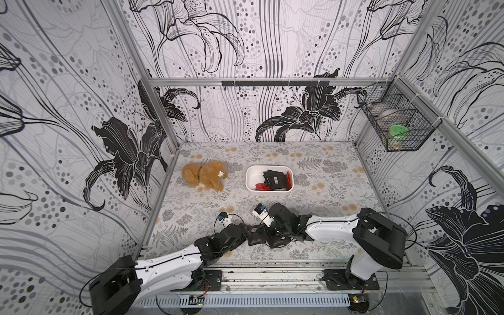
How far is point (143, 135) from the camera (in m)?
0.932
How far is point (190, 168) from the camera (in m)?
0.984
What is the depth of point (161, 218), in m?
0.927
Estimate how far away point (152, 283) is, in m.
0.477
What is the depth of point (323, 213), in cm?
93.8
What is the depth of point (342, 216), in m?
0.921
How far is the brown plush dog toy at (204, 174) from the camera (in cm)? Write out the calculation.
Opposite edges: (202, 186), (207, 162)
Real size ≈ 13.3 cm
Apparent size = √((207 - 202)² + (186 - 162)²) = 25 px
Focal length ≈ 190 px
Distance from the camera = focal length × real size / apparent size = 190 × 13.3 / 25 = 101.1 cm
